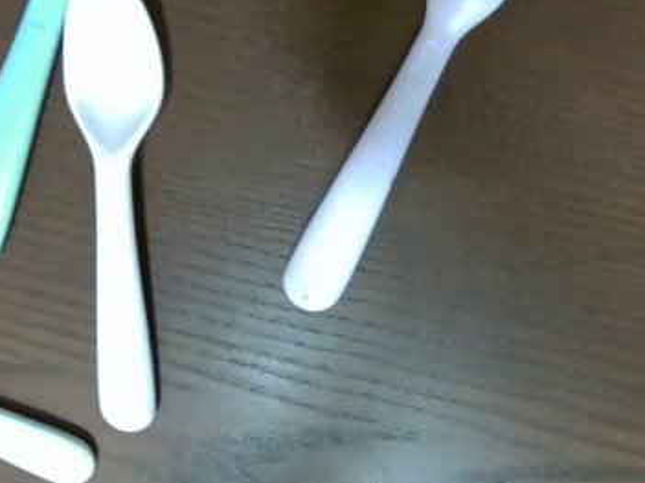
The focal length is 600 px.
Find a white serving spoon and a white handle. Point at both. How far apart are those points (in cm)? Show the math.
White serving spoon: pixel (331, 245), depth: about 20.9 cm
White handle: pixel (124, 331), depth: about 22.0 cm
Difference across the image: about 8.3 cm
Depth difference = 22.0 - 20.9 = 1.1 cm
Distance = sqrt(difference across the image^2 + depth difference^2) = sqrt(8.3^2 + 1.1^2) = 8.4 cm
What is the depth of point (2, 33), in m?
0.196
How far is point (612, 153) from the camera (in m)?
0.201
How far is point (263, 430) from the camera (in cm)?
23.8
